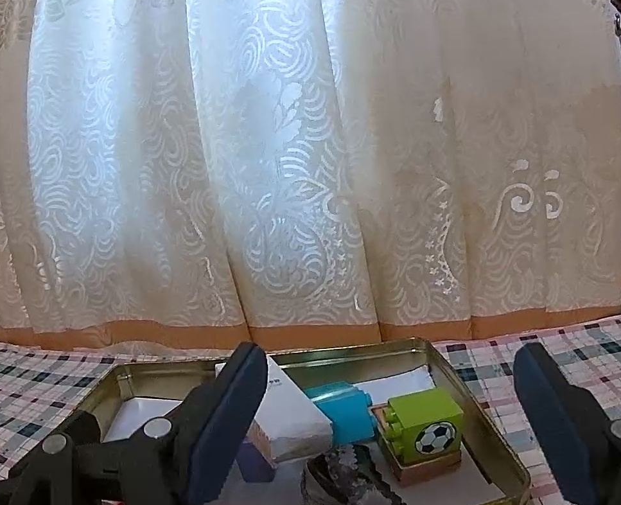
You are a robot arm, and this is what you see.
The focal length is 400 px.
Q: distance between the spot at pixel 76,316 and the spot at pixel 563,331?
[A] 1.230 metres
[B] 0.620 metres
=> B
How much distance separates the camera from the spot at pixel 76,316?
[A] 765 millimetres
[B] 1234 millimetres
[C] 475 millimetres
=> C
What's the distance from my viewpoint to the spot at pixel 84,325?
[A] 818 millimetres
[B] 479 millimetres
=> B
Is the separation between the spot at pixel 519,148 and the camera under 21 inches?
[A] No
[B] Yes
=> B
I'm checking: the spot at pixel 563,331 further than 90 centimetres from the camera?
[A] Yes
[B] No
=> B
